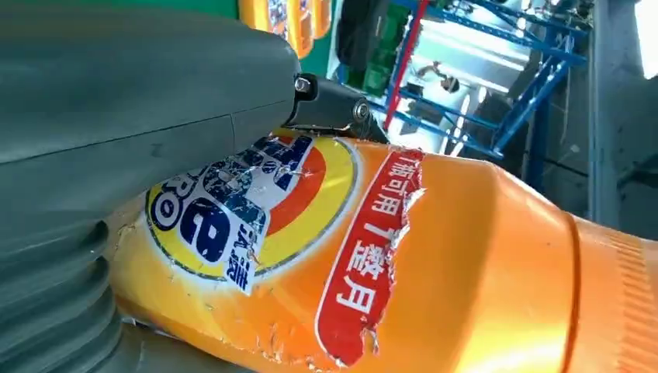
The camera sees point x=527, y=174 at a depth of 367.0 cm.
